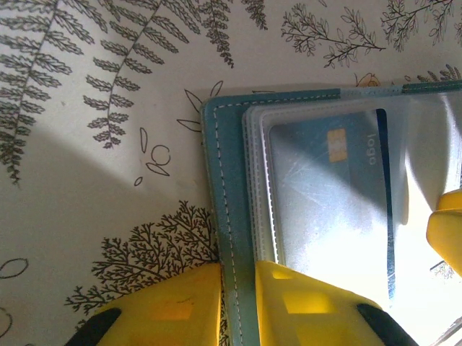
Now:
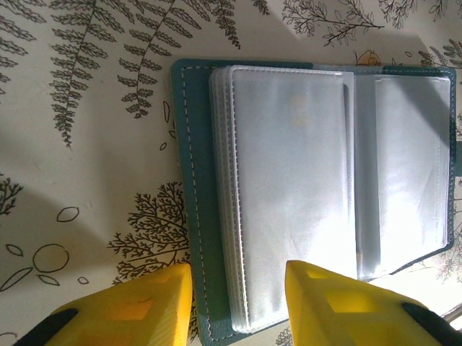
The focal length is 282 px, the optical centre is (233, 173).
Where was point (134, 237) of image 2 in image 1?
[99, 290]
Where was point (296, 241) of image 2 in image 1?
hidden
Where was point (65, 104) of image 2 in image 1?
[12, 131]
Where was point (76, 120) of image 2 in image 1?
[26, 151]
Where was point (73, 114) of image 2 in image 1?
[24, 143]
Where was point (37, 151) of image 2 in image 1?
out of view
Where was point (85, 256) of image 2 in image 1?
[34, 318]
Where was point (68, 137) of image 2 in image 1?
[16, 172]
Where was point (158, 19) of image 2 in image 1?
[137, 29]
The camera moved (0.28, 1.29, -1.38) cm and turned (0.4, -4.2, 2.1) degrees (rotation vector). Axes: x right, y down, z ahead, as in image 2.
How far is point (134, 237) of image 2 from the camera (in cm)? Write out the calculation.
Match in image 1: (99, 290)
Lens distortion: small
Without the rotation = (99, 290) rotated by (-0.4, 4.2, -2.1) degrees = (127, 293)
Shift in y = 293 - 237 = 56 px
Pixels from centre = 293 - 173 = 120 px
Depth = (focal length * move down - pixels from centre * move ahead) / shift = (282 * 1.29 - 120 * (-1.38)) / 56 = (363.78 - (-165.6)) / 56 = 529.38 / 56 = 9.5 cm
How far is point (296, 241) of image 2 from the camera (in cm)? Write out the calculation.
Match in image 1: hidden, so can't triangulate
Estimated depth: about 10.8 cm
